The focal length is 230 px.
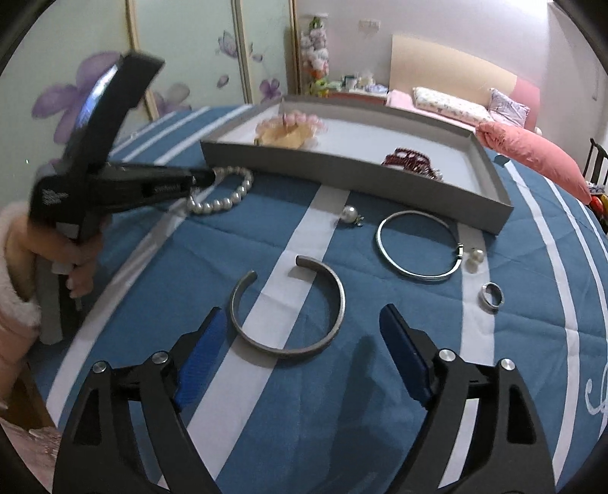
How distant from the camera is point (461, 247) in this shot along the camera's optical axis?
15.3 cm

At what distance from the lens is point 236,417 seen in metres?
0.094

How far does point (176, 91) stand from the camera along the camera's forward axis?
0.840m

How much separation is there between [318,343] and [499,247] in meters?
0.180

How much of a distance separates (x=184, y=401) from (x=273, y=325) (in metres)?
0.074

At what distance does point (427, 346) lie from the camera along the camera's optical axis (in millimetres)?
76

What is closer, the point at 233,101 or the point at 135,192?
the point at 135,192

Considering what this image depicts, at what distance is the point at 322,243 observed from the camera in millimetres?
168

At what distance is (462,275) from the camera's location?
0.464ft

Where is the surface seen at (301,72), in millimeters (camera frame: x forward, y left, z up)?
(1718, 21, 1601)

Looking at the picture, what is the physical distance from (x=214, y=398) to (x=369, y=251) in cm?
13.7

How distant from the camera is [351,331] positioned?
12.4 cm

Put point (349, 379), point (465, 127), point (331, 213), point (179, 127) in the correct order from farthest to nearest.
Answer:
1. point (465, 127)
2. point (179, 127)
3. point (331, 213)
4. point (349, 379)

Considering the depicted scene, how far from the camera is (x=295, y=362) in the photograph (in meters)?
0.115

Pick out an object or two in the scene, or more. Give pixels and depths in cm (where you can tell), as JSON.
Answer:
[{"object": "pearl earring", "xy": [351, 215], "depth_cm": 17.5}, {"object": "thin silver bangle", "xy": [418, 245]}, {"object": "gray open cuff", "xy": [289, 307], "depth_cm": 13.6}, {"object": "silver ring", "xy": [492, 298]}, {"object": "pearl bracelet", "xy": [225, 201]}, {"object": "tray", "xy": [360, 178], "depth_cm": 19.2}]

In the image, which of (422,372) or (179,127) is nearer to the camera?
(422,372)

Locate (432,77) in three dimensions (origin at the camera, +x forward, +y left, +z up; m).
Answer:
(1.370, -1.085, 1.426)

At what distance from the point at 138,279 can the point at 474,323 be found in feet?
0.812
